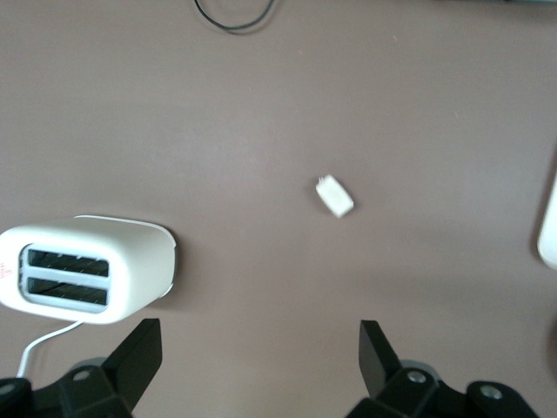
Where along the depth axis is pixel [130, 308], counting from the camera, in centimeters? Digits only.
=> 49.5
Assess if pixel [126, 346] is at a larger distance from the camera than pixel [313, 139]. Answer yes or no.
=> no
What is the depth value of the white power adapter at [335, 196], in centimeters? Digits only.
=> 55.5
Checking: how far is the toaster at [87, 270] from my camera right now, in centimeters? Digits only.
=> 49.8
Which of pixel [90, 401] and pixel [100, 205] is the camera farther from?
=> pixel [100, 205]
